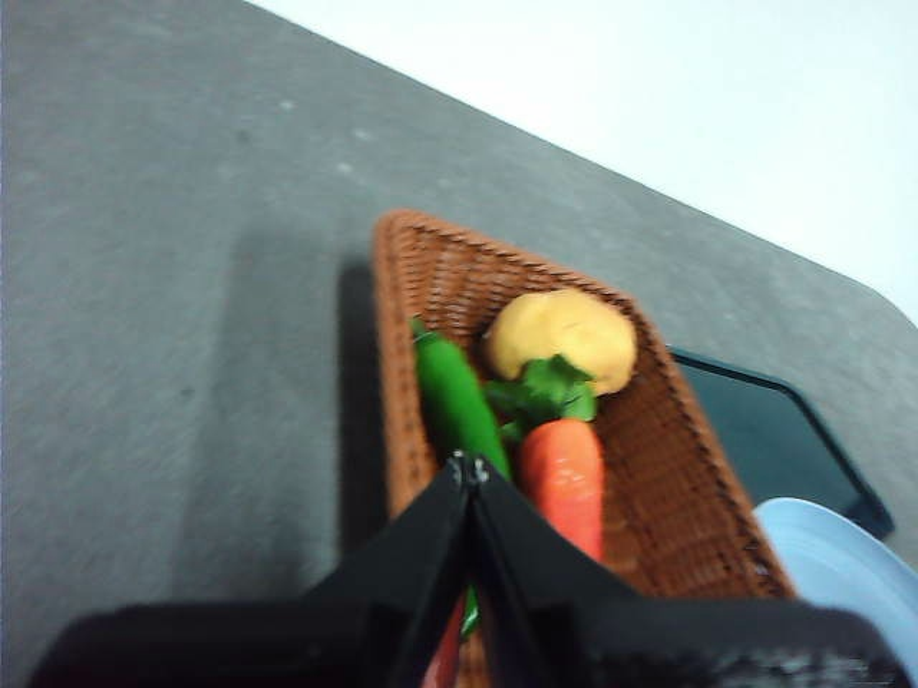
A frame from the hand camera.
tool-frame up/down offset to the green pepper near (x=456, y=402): down by 0.06 meters
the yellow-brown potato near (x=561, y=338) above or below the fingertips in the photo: above
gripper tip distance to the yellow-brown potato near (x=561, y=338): 0.23 meters
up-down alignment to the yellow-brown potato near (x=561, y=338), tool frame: down by 0.05 meters
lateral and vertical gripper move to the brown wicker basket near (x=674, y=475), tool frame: right by 0.11 meters, then down by 0.12 meters
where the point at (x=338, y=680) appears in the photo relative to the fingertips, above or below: below
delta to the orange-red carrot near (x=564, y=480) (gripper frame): right by 0.04 meters, then down by 0.09 meters, then forward by 0.14 meters
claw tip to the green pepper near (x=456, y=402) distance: 0.18 meters
